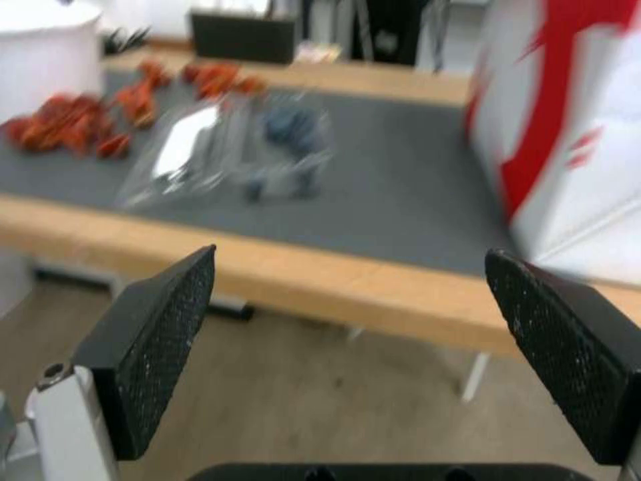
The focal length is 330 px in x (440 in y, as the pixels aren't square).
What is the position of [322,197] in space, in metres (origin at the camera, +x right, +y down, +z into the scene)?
(0.001, -0.035, 0.335)

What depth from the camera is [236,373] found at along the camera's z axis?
1116 mm

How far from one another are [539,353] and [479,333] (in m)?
0.136

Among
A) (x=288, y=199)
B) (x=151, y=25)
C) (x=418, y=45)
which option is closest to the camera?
(x=288, y=199)

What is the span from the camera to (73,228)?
0.941 feet

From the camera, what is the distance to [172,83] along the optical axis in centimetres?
60.0

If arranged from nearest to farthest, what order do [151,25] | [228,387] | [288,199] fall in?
[288,199] → [151,25] → [228,387]

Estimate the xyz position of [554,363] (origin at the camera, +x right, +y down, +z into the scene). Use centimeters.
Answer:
(6.4, 2.5, 8.8)

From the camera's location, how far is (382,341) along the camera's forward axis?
1236 mm

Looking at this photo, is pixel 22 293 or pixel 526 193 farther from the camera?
pixel 22 293

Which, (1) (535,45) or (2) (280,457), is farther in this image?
(2) (280,457)

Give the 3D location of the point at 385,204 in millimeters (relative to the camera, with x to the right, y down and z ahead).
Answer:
(65, -29, 327)

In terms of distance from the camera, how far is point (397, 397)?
3.544ft

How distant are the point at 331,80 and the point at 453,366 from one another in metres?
0.900

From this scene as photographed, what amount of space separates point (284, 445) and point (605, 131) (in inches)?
37.52

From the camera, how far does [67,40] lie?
1.417ft

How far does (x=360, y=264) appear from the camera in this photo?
26.1 centimetres

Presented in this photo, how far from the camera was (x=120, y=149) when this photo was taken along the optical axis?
383 millimetres

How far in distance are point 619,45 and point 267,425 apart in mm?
1015

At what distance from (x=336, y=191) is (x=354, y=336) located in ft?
3.144

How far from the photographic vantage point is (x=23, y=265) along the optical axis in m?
1.339

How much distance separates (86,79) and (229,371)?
2.714 ft

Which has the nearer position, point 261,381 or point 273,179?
point 273,179
